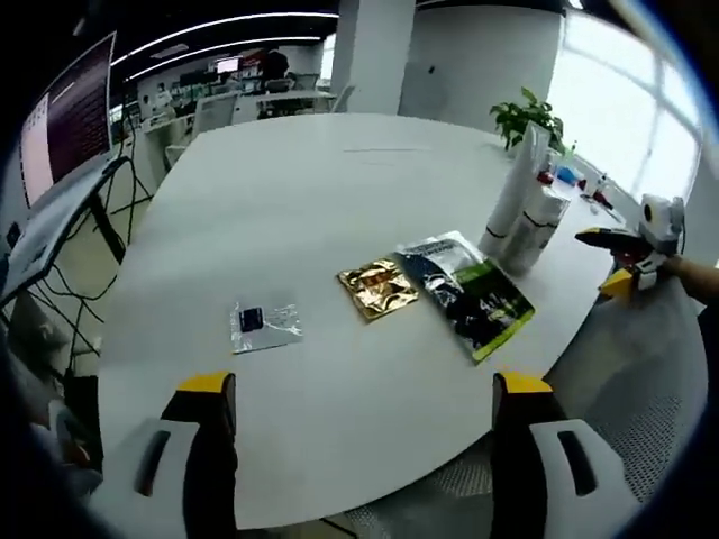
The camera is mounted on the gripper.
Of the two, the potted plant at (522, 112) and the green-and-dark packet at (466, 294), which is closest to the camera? The green-and-dark packet.
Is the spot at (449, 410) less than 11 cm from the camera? No.
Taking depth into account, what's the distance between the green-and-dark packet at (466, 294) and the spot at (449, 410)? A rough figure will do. 13 cm.
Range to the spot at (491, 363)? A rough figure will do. 19 cm.
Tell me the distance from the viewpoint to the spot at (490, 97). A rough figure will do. 196 cm.
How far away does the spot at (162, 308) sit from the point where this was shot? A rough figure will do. 19 cm.
